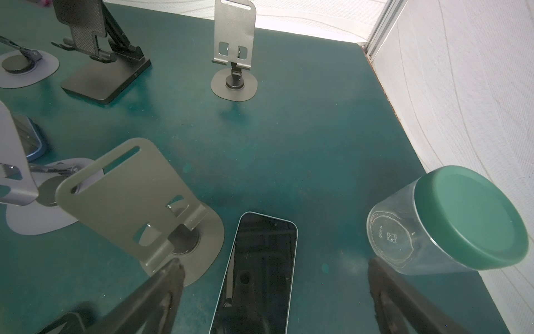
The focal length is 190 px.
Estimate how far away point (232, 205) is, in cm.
23.8
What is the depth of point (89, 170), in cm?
11.2
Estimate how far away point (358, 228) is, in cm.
25.3
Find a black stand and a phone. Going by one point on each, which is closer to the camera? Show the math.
Black stand: at (99, 81), depth ≈ 29.0 cm
Phone: at (253, 305), depth ≈ 18.8 cm
Comparison: 18.8 < 29.0
Answer: phone
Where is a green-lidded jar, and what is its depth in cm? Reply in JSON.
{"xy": [447, 225], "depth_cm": 15.0}
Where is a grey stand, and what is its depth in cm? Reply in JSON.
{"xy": [121, 206], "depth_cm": 12.8}
